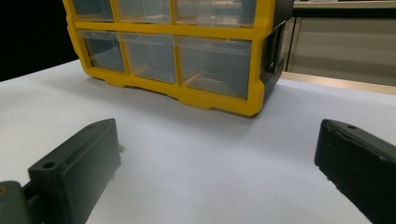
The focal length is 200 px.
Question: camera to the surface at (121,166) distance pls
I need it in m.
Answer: about 0.221 m

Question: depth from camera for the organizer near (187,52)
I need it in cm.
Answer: about 30.0 cm

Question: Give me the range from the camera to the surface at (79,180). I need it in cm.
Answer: about 6.4 cm

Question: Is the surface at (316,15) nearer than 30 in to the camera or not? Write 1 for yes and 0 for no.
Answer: 0

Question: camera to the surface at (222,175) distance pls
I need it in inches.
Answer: about 8.1 in

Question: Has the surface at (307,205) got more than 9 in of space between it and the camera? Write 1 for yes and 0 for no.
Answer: 0

